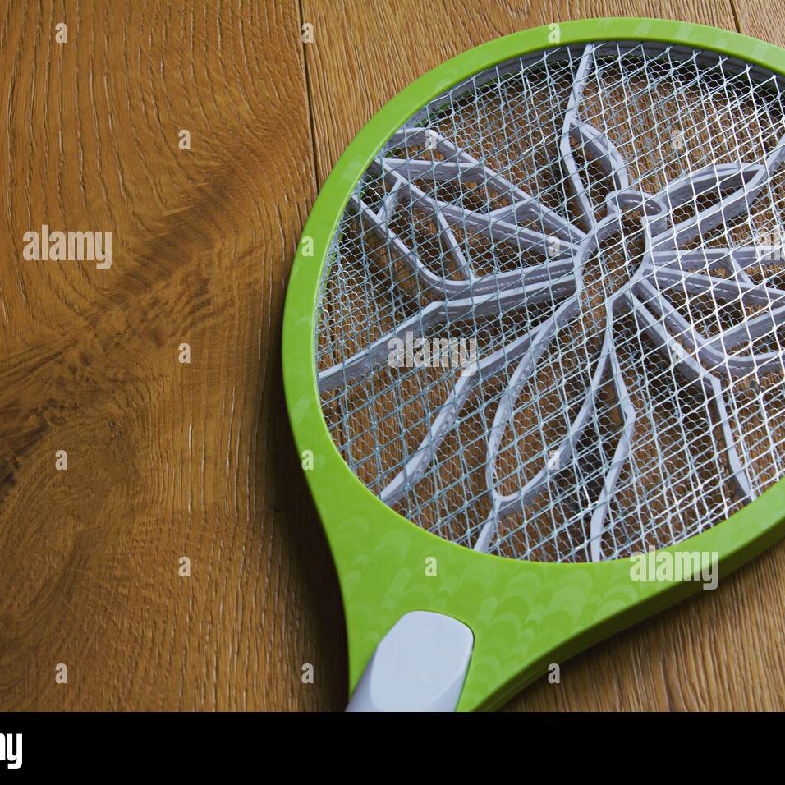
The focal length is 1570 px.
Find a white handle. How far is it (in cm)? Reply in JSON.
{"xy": [416, 665], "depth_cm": 45.6}
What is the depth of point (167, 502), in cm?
52.4
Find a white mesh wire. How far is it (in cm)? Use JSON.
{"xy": [603, 298], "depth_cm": 51.1}
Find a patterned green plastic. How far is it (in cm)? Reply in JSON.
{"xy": [603, 589], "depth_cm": 45.9}
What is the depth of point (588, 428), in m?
0.50
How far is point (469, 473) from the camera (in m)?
0.49
